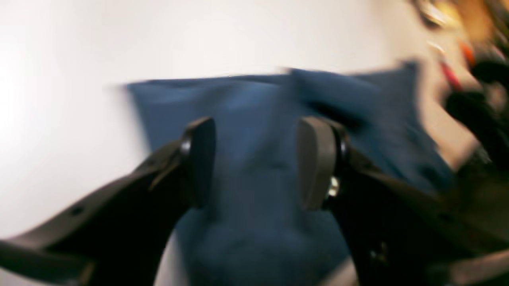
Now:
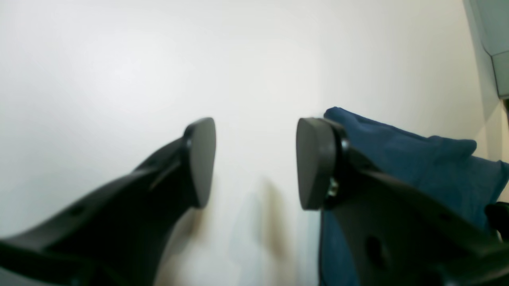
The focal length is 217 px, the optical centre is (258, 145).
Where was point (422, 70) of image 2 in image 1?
out of view
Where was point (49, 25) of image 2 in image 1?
out of view
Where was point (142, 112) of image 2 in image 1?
out of view
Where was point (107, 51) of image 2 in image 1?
out of view
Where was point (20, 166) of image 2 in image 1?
out of view
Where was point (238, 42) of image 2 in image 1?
out of view
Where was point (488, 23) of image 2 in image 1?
out of view
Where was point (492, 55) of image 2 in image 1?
out of view
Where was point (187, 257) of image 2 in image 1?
out of view
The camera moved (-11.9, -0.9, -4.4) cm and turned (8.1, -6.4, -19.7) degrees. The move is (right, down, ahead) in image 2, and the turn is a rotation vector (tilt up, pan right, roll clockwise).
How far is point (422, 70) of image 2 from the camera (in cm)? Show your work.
Match in image 1: out of view, so can't triangulate
Depth by eye ≈ 30.7 cm
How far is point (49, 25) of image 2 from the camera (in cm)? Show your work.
Match in image 1: out of view, so can't triangulate
Depth by eye ≈ 12.3 cm
